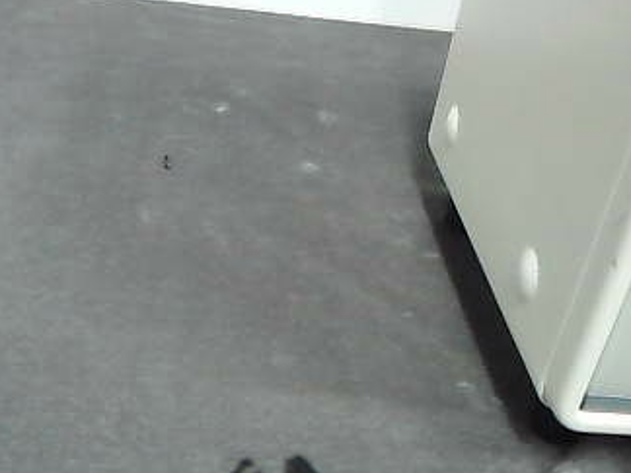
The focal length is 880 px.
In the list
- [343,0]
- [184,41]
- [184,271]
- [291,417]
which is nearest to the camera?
[291,417]

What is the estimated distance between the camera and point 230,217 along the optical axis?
0.421 metres

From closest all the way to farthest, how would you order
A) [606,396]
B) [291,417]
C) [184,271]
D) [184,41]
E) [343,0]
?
[606,396], [291,417], [184,271], [184,41], [343,0]

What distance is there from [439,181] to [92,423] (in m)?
0.259

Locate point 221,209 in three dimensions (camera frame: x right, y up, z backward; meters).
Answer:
(-0.046, 0.013, -0.425)

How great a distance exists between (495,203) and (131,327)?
148 millimetres

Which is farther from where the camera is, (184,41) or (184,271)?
(184,41)

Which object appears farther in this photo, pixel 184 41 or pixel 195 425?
pixel 184 41

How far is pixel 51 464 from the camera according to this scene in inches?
10.59

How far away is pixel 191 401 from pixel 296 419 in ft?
0.122

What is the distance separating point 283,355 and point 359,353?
3.0 centimetres

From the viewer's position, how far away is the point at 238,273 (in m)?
0.380

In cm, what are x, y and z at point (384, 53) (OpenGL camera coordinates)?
(5.0, 13.4, -65.8)

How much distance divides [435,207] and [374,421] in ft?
0.572

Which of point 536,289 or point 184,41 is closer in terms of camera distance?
point 536,289

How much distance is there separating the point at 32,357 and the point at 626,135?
20.9cm

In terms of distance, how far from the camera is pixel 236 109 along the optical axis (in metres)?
0.532

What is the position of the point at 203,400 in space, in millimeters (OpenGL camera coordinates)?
(-39, -57, -306)

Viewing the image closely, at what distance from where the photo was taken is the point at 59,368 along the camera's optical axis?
308 millimetres

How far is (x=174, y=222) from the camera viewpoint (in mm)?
408

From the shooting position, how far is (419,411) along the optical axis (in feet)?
1.040

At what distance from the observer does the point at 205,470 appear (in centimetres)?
27.7

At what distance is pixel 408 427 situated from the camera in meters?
0.310
